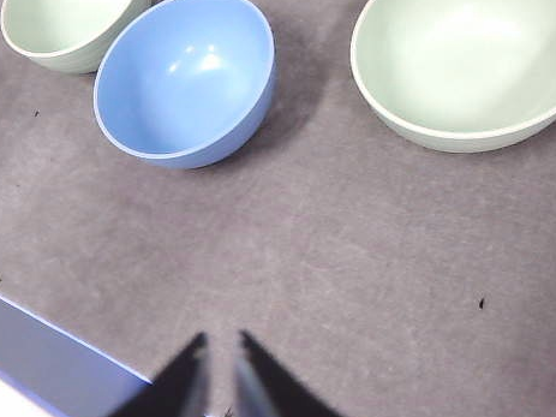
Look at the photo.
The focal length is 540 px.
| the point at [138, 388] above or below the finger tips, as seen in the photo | below |
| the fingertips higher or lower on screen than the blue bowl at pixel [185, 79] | lower |
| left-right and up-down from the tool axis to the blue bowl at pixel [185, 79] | left: 3 cm; up: 4 cm |
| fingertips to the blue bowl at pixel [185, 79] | 34 cm |
